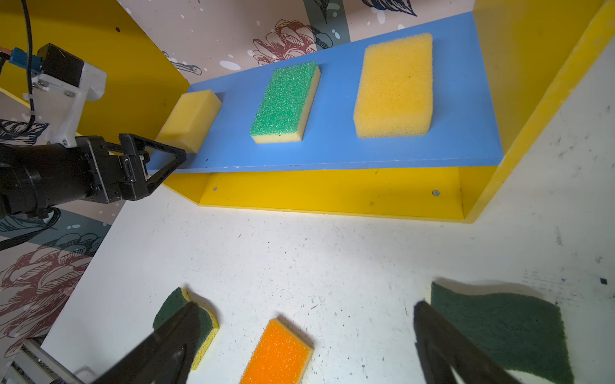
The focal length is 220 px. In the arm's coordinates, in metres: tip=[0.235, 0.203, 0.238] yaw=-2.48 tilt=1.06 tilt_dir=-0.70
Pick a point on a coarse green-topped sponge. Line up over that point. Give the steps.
Coarse green-topped sponge: at (511, 324)
Spot straight below the gripper: (367, 324)
Offset right in the picture ≈ 0.144 m
Offset up in the picture ≈ -0.003 m
Picture right, in the arm's axes = (cos(yaw), sin(yaw)) = (cos(-2.48), sin(-2.48)) = (-0.789, -0.614)
Picture up, in the arm's axes = (-sin(yaw), cos(yaw)) = (0.614, -0.789)
Move = offset right × picture right + offset up × picture up = 0.144 × (-0.789, -0.614) + (-0.003) × (0.614, -0.789) = (-0.115, -0.086) m
Target = tip + move = (0.235, 0.203) + (-0.115, -0.086) = (0.120, 0.117) m
Length of the move = √((-0.115)² + (-0.086)²) = 0.144 m
Lined up already (within 0.02 m)? 0.144 ≥ 0.02, so no
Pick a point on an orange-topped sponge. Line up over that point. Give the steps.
Orange-topped sponge: at (280, 356)
Spot straight below the gripper: (367, 324)
Offset right in the picture ≈ -0.112 m
Offset up in the picture ≈ -0.031 m
Picture right, in the arm's axes = (cos(yaw), sin(yaw)) = (cos(-2.48), sin(-2.48)) = (-0.789, -0.614)
Picture up, in the arm's axes = (-sin(yaw), cos(yaw)) = (0.614, -0.789)
Move = offset right × picture right + offset up × picture up = -0.112 × (-0.789, -0.614) + (-0.031) × (0.614, -0.789) = (0.069, 0.093) m
Target = tip + move = (0.235, 0.203) + (0.069, 0.093) = (0.304, 0.296) m
Length of the move = √(0.069² + 0.093²) = 0.116 m
Lined up already (within 0.02 m)? 0.116 ≥ 0.02, so no
